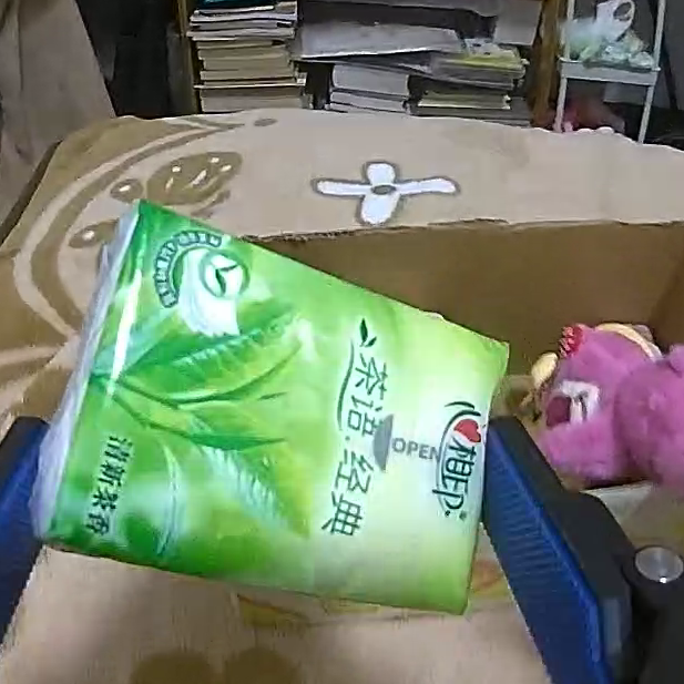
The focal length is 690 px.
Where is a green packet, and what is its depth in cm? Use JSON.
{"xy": [255, 422], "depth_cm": 9.5}
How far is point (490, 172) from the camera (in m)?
0.562
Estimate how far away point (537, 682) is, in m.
0.238
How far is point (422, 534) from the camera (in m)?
0.100
